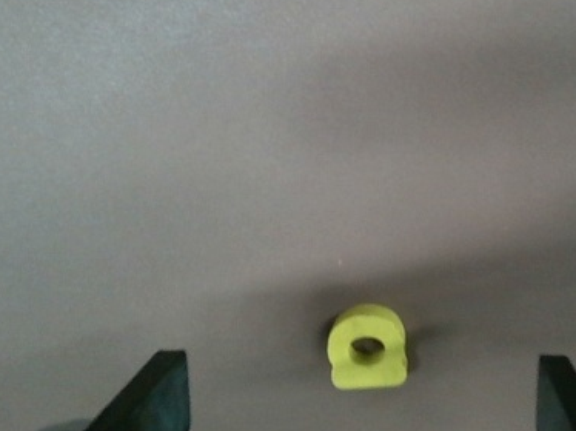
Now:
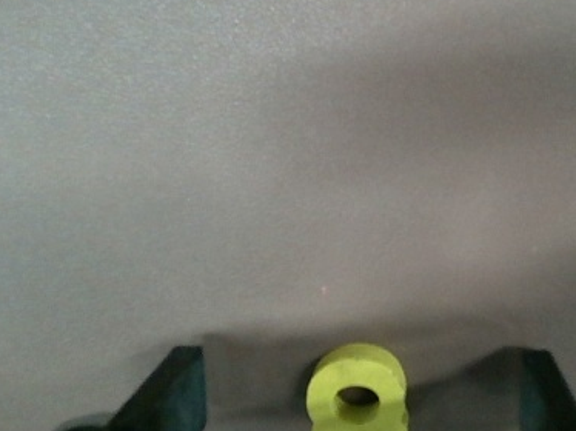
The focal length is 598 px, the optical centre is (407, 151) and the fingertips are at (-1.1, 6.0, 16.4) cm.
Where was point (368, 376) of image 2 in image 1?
[376, 329]
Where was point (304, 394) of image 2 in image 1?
[324, 344]
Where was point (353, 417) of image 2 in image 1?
[364, 361]
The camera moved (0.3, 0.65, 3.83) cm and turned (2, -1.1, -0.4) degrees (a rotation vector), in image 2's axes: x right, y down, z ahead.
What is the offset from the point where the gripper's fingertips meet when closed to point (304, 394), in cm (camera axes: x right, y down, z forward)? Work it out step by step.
Match in image 1: (324, 344)
Lens distortion: small
Without the rotation = (324, 344) rotated by (-2, 1.1, 0.4) degrees = (333, 366)
Shift in x = 333 - 304 = 29 px
Pixels from centre = 333 - 407 = -74 px
Depth = (focal length * move right - pixels from centre * move ahead) / shift = (598 * 0.3 - (-74) * 3.83) / 29 = (179.4 - (-283.42)) / 29 = 462.82 / 29 = 16.0 cm
Right of the camera = (x - centre x) * depth / focal length = (304 - 407) * 16.0 / 598 = -2.8 cm
Down from the camera = (y - centre y) * depth / focal length = (394 - 151) * 16.0 / 598 = 6.5 cm
Offset = (right, down, depth) - fingertips = (-2.8, 6.5, 16.0) - (-1.1, 6.0, 16.4) = (-1.7, 0.5, -0.4) cm
Would the fingertips close on that exact spot? yes
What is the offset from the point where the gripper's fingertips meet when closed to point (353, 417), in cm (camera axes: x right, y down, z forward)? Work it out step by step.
Match in image 1: (364, 361)
Lens distortion: small
Without the rotation = (364, 361) rotated by (-2, 1.1, 0.4) degrees = (373, 384)
Shift in y = 384 - 417 = -33 px
Pixels from centre = 384 - 151 = 233 px
Depth = (focal length * move down - pixels from centre * move ahead) / shift = (598 * 0.65 - 233 * 3.83) / (-33) = (388.7 - 892.39) / (-33) = -503.69 / (-33) = 15.3 cm
Right of the camera = (x - centre x) * depth / focal length = (353 - 407) * 15.3 / 598 = -1.4 cm
Down from the camera = (y - centre y) * depth / focal length = (417 - 151) * 15.3 / 598 = 6.8 cm
Offset = (right, down, depth) - fingertips = (-1.4, 6.8, 15.3) - (-1.1, 6.0, 16.4) = (-0.3, 0.8, -1.1) cm
Would the fingertips close on that exact spot? yes
